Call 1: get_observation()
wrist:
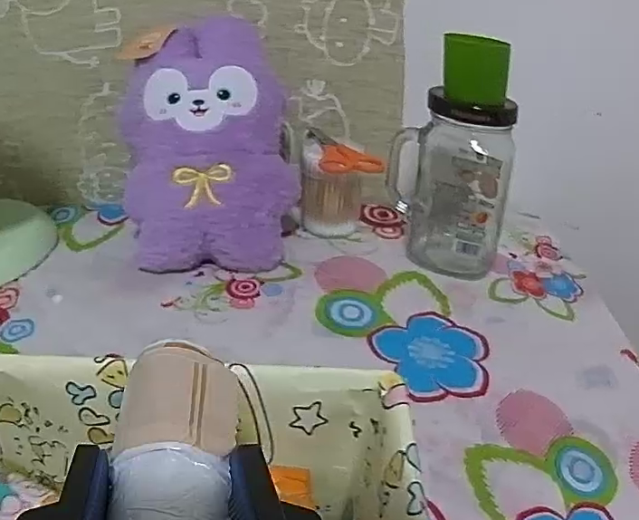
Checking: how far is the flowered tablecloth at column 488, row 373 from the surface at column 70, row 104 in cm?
approx 44.3 centimeters
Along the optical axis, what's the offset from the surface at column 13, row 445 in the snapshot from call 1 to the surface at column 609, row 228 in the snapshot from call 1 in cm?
40.7 centimeters farther.
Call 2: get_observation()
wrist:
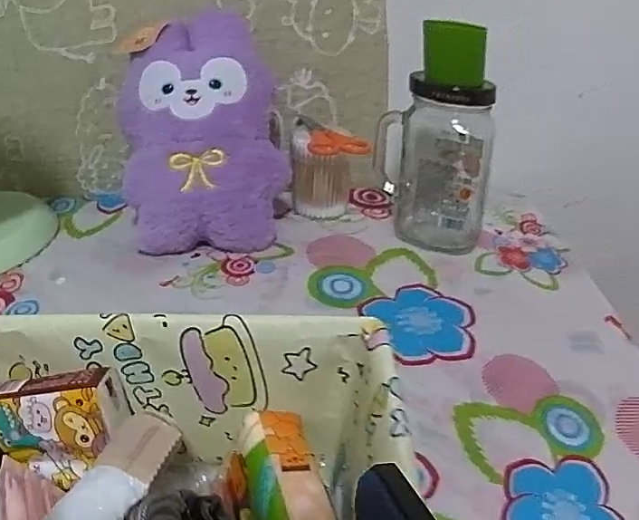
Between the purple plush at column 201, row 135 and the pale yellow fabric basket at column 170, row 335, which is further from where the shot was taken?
The purple plush sits farther back.
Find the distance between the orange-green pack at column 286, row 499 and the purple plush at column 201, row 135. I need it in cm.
Estimated: 32.0 centimeters.
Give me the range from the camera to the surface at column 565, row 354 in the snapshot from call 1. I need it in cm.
Close to 37.6 centimeters.
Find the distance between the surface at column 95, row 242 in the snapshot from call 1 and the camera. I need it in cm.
It's 47.3 centimeters away.
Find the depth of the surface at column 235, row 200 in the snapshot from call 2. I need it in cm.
I'd estimate 44.0 centimeters.
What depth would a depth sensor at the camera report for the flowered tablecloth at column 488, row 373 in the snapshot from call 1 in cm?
Its depth is about 35.2 centimeters.
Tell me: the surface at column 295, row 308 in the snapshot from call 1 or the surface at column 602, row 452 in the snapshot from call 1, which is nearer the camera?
The surface at column 602, row 452 in the snapshot from call 1 is the nearer one.
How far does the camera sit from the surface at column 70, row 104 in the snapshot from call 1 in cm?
49.7 centimeters from the camera.
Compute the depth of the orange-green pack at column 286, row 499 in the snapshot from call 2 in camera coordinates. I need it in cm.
It's 18.1 centimeters away.
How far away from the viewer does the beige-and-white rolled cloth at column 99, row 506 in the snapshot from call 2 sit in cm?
It's 15.2 centimeters away.
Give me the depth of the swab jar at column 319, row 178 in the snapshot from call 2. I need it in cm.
50.0 centimeters or so.
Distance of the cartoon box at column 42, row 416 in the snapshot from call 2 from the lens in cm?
Around 19.2 centimeters.
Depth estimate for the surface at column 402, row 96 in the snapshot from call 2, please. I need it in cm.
55.3 centimeters or so.
